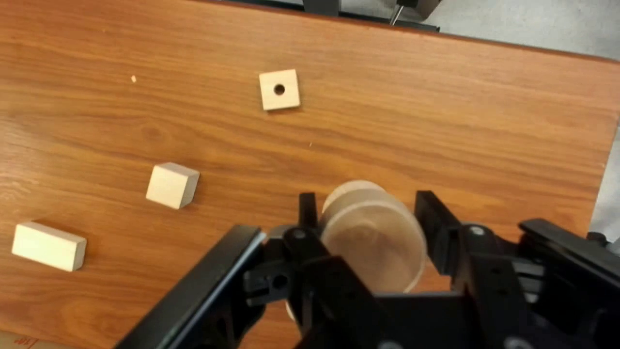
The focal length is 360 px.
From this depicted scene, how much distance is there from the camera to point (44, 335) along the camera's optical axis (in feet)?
1.197

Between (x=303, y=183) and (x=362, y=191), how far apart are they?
0.529 ft

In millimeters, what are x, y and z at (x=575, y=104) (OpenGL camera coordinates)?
(219, 58, -294)

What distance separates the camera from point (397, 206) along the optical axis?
5.91 inches

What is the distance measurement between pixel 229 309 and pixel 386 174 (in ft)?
0.792

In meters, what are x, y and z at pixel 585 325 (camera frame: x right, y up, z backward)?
(0.079, -0.043, -0.102)

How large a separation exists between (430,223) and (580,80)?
24.2 cm

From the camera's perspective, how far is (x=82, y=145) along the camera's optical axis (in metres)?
0.330

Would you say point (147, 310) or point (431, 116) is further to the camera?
point (147, 310)

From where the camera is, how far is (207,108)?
31.8 cm

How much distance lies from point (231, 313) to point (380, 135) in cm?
24.2

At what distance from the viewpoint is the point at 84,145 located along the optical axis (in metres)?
0.330

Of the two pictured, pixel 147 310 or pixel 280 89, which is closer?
pixel 280 89

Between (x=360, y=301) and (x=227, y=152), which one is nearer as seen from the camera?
(x=360, y=301)

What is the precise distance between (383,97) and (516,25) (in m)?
0.900

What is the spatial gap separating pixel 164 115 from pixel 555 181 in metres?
0.346

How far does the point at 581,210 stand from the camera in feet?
0.997

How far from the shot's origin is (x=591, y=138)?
29.6 cm

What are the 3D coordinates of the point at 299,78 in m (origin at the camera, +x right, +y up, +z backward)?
(-0.009, 0.084, -0.309)

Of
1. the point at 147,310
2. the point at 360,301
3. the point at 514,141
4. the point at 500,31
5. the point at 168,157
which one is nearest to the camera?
the point at 360,301

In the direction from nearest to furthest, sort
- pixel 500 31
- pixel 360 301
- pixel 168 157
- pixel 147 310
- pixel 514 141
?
pixel 360 301 < pixel 514 141 < pixel 168 157 < pixel 147 310 < pixel 500 31

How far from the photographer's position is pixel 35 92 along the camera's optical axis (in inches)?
12.93

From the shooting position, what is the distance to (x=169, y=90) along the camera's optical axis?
31.8 cm
